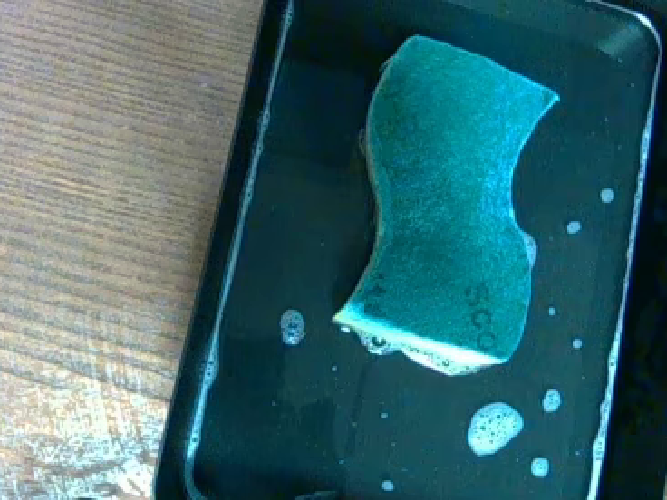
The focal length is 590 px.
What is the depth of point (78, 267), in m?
0.231
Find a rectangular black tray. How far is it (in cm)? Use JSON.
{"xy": [229, 365], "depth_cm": 23.3}
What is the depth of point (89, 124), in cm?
23.5
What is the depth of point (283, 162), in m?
0.242
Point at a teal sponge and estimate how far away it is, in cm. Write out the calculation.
Pixel: (450, 209)
Endpoints: (423, 364), (473, 53)
Span in pixels = √((473 - 423)² + (364 - 53)²) = 315 px
Real span ≈ 12.4 cm
Distance = focal length × real span / span in pixels = 590 × 12.4 / 315 = 23.2 cm
